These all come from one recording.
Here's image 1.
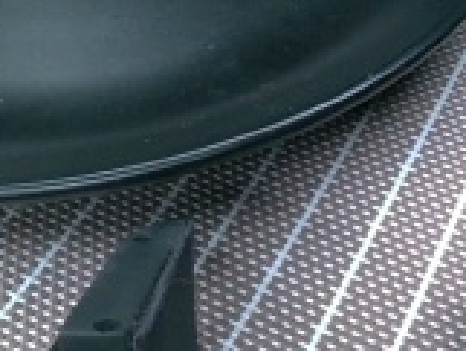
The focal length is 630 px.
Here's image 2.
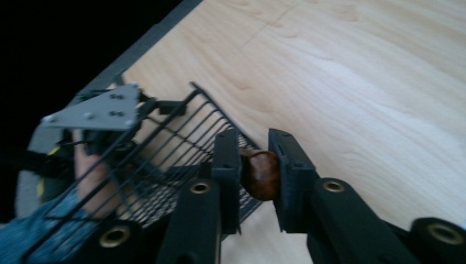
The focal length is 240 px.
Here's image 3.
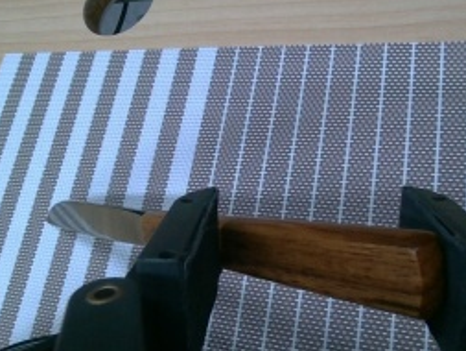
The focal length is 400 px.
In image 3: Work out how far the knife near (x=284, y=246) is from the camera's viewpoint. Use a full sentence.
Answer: The depth of the knife near (x=284, y=246) is 9.1 cm.
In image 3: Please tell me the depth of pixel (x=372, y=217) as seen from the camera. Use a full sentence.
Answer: The distance from the camera to pixel (x=372, y=217) comes out to 16.5 cm.
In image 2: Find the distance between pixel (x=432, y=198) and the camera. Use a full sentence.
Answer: Relative to the camera, pixel (x=432, y=198) sits at a depth of 21.2 cm.
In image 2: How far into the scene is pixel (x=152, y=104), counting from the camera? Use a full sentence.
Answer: The distance from the camera to pixel (x=152, y=104) comes out to 32.5 cm.
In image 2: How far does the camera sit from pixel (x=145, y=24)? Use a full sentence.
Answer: Judging by eye, pixel (x=145, y=24) is 111.2 cm from the camera.
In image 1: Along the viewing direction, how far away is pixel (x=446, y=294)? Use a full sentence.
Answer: The distance from the camera to pixel (x=446, y=294) is 10.9 cm.
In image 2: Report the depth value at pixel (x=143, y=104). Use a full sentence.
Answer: Pixel (x=143, y=104) lies at roughly 31.9 cm from the camera.
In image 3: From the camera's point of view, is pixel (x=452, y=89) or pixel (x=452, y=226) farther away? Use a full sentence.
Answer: Out of pixel (x=452, y=226) and pixel (x=452, y=89), the one further from the camera is pixel (x=452, y=89).
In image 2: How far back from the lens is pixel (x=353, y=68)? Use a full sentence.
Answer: Pixel (x=353, y=68) has a depth from the camera of 28.3 cm.
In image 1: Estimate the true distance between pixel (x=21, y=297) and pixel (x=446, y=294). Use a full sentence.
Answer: A straight line from pixel (x=21, y=297) to pixel (x=446, y=294) would be 7.6 cm long.
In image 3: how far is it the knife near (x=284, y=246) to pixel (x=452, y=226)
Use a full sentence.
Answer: The distance separating the knife near (x=284, y=246) and pixel (x=452, y=226) is roughly 3.6 cm.
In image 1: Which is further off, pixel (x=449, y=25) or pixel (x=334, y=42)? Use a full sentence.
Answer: Between pixel (x=449, y=25) and pixel (x=334, y=42), the more distant from the lens is pixel (x=334, y=42).
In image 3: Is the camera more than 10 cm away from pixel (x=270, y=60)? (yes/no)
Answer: Yes.
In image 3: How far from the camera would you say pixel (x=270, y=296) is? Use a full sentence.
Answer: Pixel (x=270, y=296) sits 16.9 cm from the camera.
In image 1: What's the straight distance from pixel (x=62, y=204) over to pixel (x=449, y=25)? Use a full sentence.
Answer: The real-world distance between pixel (x=62, y=204) and pixel (x=449, y=25) is approximately 8.1 cm.
